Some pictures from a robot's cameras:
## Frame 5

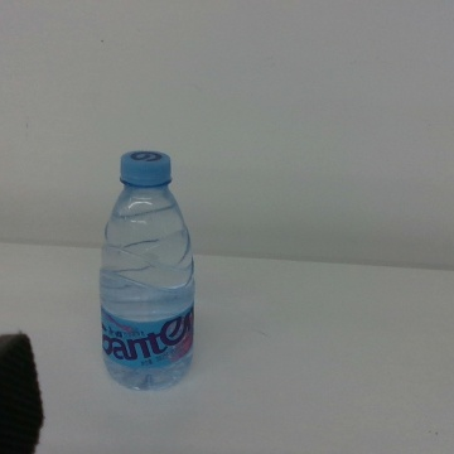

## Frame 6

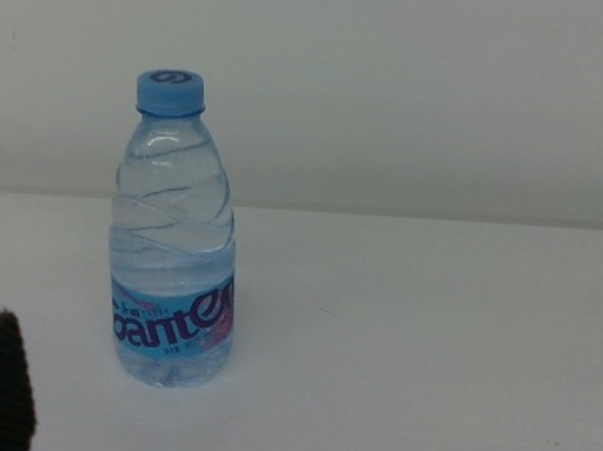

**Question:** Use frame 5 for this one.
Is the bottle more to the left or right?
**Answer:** left

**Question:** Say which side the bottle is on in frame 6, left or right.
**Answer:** left

